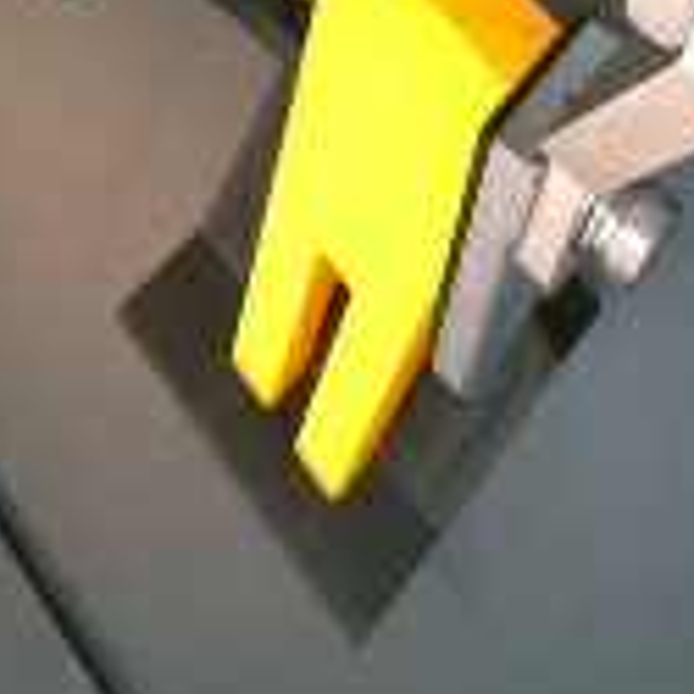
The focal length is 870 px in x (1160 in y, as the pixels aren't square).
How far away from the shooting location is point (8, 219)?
1.196 feet

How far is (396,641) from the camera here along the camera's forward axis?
0.319 meters

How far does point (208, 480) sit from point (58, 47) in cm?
14.8

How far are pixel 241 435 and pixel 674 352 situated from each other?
0.136 meters

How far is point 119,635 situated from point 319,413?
0.148m

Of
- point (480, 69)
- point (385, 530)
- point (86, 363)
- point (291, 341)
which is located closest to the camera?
point (480, 69)

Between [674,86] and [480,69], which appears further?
[480,69]

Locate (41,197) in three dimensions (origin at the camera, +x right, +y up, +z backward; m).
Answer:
(-0.131, 0.048, -0.356)

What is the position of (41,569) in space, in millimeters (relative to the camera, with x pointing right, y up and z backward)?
(-138, -76, -381)

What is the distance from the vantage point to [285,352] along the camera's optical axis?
0.277 metres

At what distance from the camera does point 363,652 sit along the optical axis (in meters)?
0.324

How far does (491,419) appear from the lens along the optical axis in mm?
289

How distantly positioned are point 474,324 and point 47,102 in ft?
0.870

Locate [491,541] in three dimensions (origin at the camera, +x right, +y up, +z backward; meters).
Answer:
(0.047, -0.048, -0.301)

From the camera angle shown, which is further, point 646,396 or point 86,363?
point 86,363

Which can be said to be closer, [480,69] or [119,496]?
[480,69]

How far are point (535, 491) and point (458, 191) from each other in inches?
4.90

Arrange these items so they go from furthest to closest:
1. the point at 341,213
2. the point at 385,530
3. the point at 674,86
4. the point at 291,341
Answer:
the point at 385,530 > the point at 291,341 > the point at 341,213 > the point at 674,86

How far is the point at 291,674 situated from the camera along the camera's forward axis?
13.27 inches

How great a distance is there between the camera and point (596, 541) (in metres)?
0.289

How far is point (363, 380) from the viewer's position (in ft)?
0.821

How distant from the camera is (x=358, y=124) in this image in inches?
8.09

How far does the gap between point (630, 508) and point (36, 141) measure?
0.251 meters
